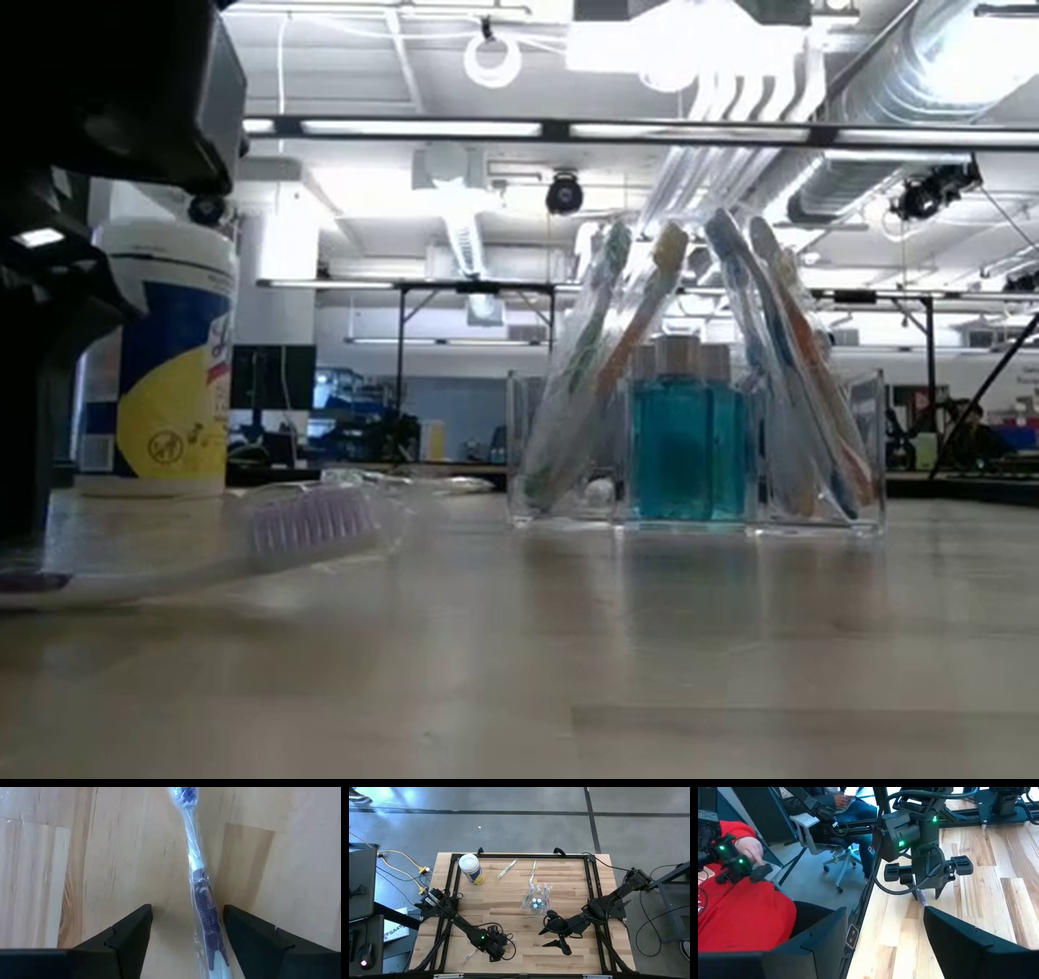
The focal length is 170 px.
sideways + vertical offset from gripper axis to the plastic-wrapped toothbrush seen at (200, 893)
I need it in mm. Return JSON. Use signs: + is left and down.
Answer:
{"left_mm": -7, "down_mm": -15}
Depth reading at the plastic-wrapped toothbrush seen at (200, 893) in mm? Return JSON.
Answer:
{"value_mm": 102}
